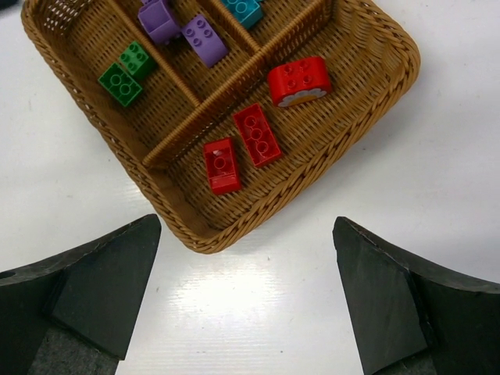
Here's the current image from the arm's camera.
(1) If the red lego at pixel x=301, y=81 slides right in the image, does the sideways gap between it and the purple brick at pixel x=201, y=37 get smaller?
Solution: no
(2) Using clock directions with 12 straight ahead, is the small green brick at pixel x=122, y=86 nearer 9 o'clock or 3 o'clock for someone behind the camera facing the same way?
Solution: 9 o'clock
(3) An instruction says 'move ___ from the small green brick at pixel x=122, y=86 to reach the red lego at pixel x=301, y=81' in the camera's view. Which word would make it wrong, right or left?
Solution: left
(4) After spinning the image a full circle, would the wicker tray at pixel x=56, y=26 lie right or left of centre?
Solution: left
